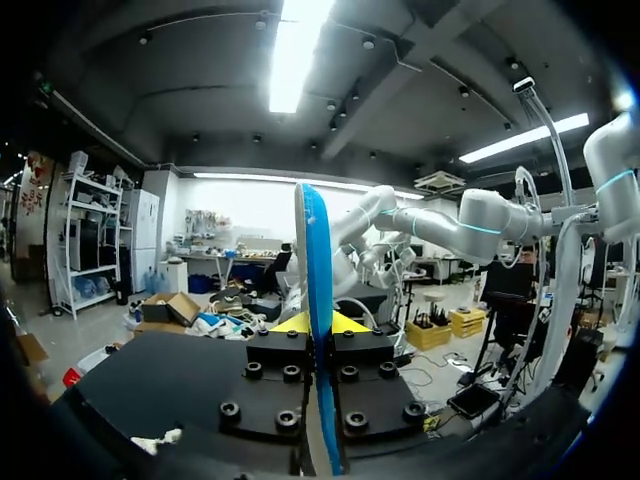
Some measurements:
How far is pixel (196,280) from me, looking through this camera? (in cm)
361.5

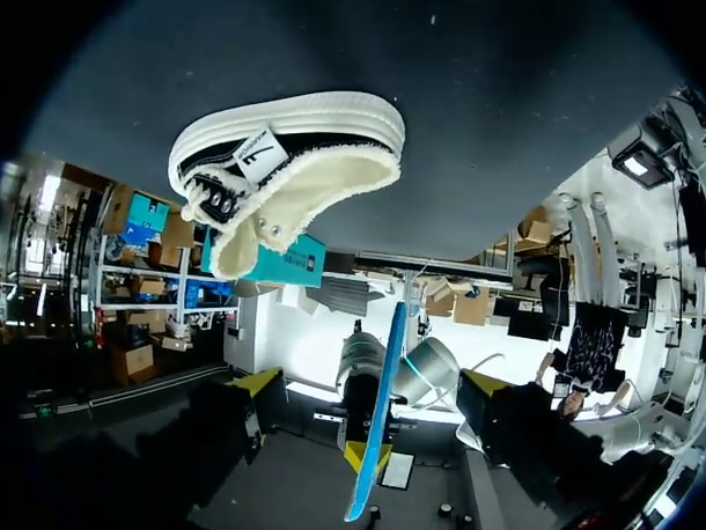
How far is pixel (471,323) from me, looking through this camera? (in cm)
163.2

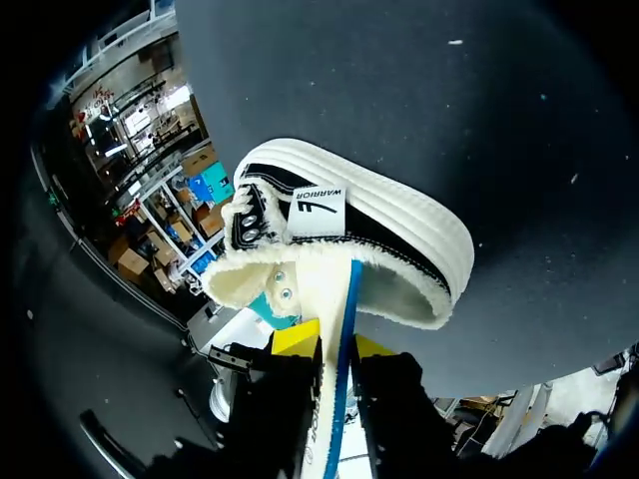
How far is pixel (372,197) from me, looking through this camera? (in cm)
11.8

